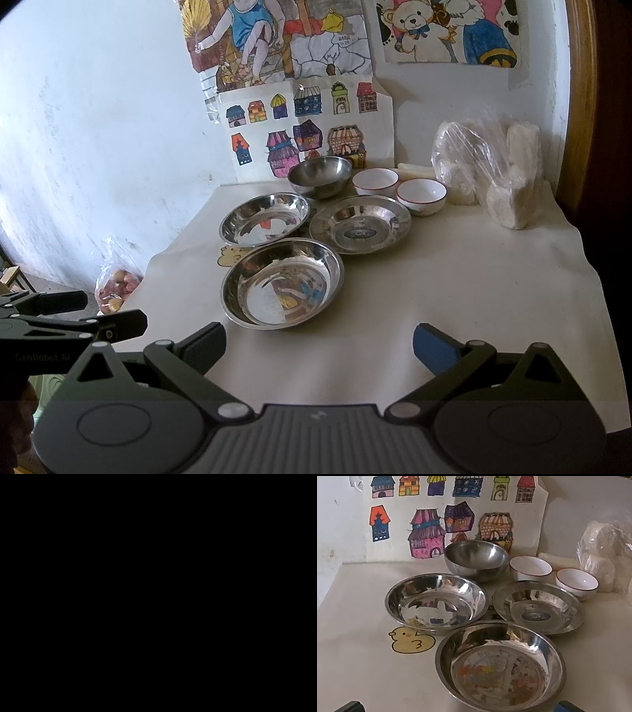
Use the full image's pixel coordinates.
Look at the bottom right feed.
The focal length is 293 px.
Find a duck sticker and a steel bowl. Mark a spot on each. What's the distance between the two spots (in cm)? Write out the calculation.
Duck sticker: at (411, 639), depth ≈ 44.1 cm
Steel bowl: at (476, 559), depth ≈ 58.4 cm
Gap in the image plane ≈ 19.3 cm
Depth gap = 58.4 - 44.1 = 14.3 cm
Straight-line distance = sqrt(gap in the image plane^2 + depth gap^2) = sqrt(19.3^2 + 14.3^2) = 24.0 cm
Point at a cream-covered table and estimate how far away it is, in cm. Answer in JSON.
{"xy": [362, 676], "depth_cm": 38.0}
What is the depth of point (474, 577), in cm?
53.4
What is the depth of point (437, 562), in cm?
63.2
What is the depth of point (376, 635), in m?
0.447
